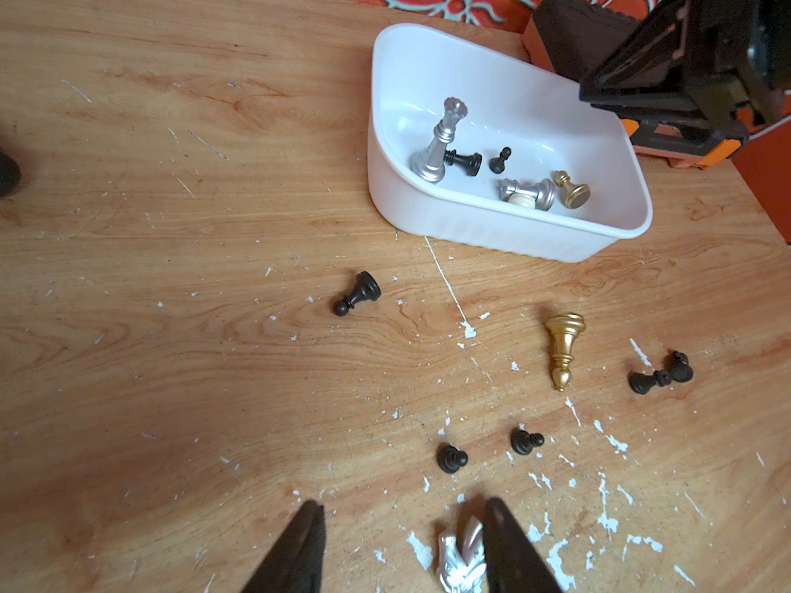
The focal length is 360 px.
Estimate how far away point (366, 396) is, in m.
0.23
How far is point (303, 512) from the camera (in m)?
0.09
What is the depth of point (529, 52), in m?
0.45
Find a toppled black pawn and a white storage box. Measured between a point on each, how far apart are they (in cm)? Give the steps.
Toppled black pawn: at (365, 291), depth ≈ 24.5 cm
White storage box: at (526, 110), depth ≈ 35.5 cm
Offset in the image plane ≈ 22.6 cm
Depth offset = 35.5 - 24.5 = 11.0 cm
Straight-line distance = √(offset in the image plane² + depth offset²) = √(22.6² + 11.0²) = 25.1 cm
